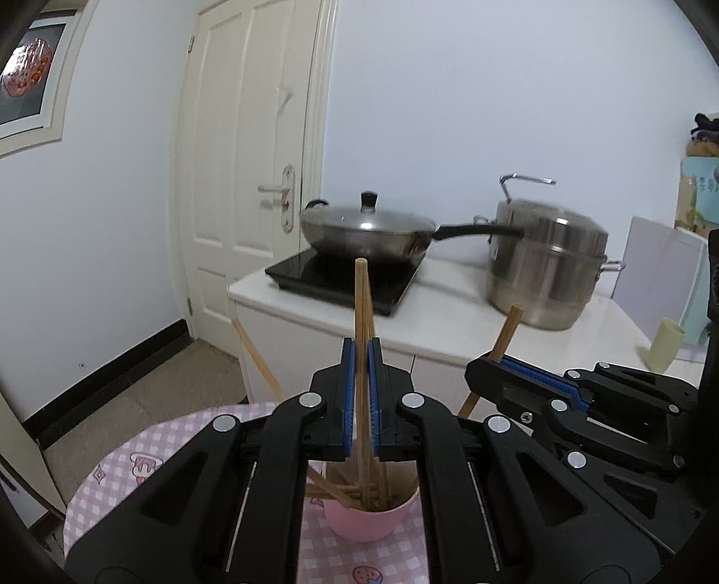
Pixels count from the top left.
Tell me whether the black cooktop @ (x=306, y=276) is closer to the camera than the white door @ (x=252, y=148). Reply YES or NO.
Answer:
YES
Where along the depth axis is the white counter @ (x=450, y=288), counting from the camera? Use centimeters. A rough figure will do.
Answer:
About 64 cm.
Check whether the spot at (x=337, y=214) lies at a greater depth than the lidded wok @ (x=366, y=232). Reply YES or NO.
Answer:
YES
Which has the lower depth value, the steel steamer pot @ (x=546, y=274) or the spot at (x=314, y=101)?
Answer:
Should be the steel steamer pot @ (x=546, y=274).
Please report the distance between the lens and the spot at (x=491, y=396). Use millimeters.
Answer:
I'd estimate 102 mm.
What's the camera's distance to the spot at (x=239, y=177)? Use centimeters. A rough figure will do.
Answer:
It's roughly 102 cm from the lens.
